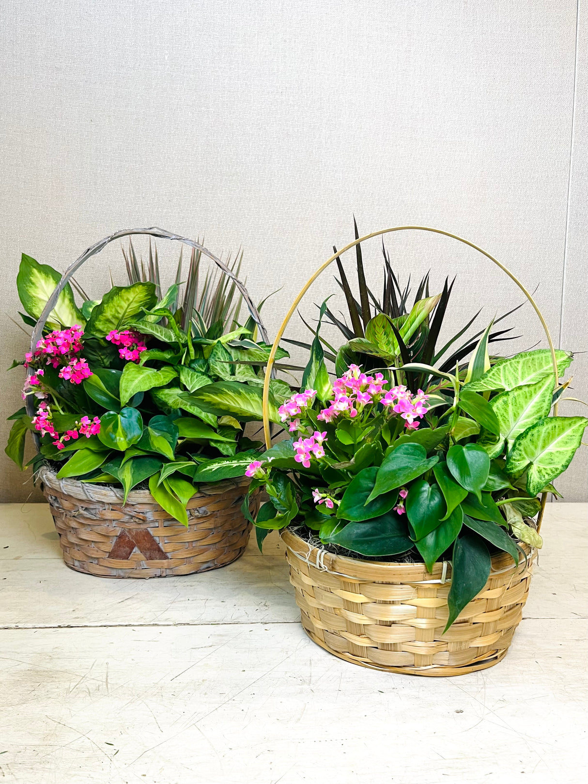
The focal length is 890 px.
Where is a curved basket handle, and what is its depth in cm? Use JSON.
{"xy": [349, 247], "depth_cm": 89.8}
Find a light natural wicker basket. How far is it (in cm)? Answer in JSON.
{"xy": [398, 590], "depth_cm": 81.6}
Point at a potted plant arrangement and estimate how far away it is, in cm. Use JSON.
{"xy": [143, 415], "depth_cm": 105.8}
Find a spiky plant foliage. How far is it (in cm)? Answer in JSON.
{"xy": [397, 322], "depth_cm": 98.1}
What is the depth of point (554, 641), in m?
0.927
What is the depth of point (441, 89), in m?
1.341
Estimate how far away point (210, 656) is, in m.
0.885
